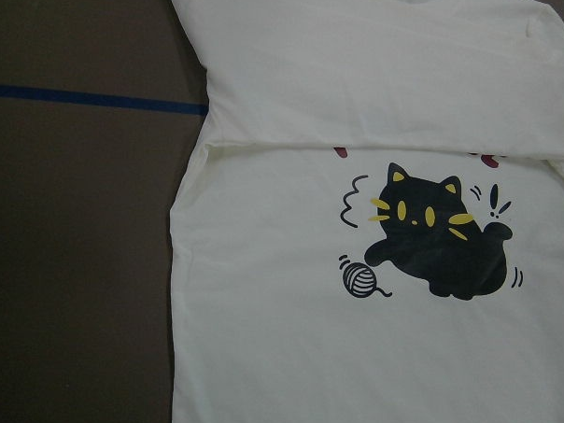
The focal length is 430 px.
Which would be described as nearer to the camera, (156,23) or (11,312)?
(11,312)

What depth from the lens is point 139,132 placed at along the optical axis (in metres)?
0.354

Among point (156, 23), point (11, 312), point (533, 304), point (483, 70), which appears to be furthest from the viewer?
point (483, 70)

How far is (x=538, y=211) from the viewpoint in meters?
0.456

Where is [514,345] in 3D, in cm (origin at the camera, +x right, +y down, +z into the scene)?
(21.7, 12.6, 40.7)

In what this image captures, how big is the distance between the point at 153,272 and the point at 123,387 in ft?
0.272

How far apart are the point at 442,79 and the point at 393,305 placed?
0.800ft

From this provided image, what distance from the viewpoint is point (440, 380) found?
0.375 metres

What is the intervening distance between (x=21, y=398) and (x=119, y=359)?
0.214 feet

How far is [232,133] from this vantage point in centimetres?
37.5

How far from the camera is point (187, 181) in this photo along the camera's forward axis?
1.157 ft

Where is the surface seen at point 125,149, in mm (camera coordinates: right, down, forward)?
(-125, -49, 347)

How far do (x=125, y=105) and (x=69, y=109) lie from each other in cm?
4.2

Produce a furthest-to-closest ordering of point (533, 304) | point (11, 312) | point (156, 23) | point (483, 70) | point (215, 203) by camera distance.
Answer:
point (483, 70) → point (533, 304) → point (156, 23) → point (215, 203) → point (11, 312)

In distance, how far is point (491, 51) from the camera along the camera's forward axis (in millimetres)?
496

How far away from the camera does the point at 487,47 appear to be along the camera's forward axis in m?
0.497

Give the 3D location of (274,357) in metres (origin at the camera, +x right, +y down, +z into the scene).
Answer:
(-0.006, 0.114, 0.339)

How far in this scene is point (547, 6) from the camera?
550 millimetres

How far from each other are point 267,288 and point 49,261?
163 mm

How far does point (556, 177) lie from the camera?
1.568 feet

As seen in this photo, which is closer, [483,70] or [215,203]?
[215,203]

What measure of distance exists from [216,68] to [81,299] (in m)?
0.221
